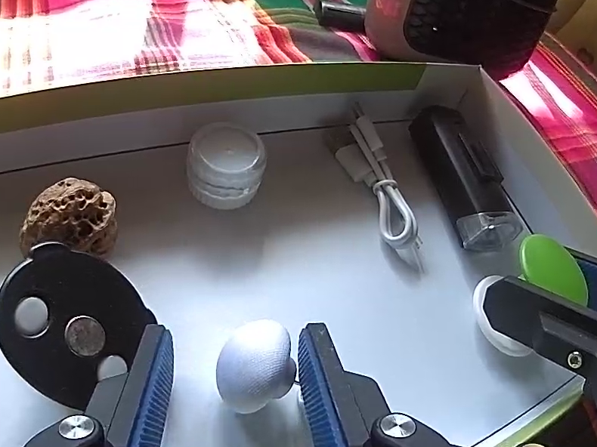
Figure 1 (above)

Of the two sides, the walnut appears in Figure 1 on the left.
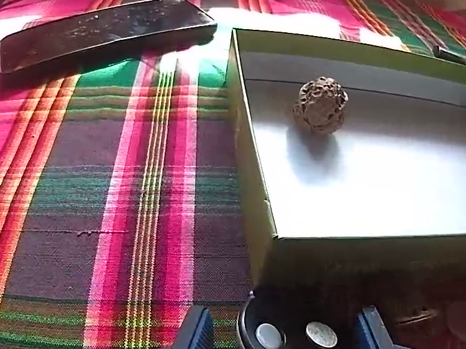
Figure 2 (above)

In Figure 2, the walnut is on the right.
